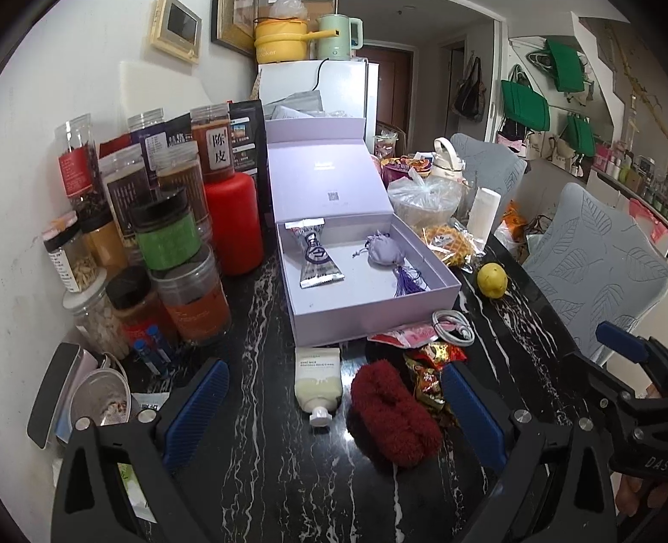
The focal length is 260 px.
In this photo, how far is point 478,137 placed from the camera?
175.7 centimetres

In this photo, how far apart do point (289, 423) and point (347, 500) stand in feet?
0.32

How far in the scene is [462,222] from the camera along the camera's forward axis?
590 mm

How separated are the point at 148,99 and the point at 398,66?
3921mm

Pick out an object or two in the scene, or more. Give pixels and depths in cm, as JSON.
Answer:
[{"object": "lilac box", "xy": [368, 307], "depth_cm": 29.4}]

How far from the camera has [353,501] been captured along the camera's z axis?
0.543 ft

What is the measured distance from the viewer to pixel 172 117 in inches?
16.39

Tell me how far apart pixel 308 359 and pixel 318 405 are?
6.6 centimetres

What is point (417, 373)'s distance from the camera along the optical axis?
0.776 ft

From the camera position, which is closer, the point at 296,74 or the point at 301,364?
the point at 301,364

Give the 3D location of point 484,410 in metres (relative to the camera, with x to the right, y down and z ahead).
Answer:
(0.051, 0.046, 0.069)

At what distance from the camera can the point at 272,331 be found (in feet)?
1.07

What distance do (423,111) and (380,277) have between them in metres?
3.58

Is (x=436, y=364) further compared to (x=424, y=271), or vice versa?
(x=424, y=271)

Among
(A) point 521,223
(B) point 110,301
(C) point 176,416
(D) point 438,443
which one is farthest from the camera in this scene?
(A) point 521,223

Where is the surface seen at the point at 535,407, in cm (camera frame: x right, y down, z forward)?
(25.1, 16.5, 22.1)

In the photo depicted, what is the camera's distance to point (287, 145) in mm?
523

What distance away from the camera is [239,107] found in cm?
39.2
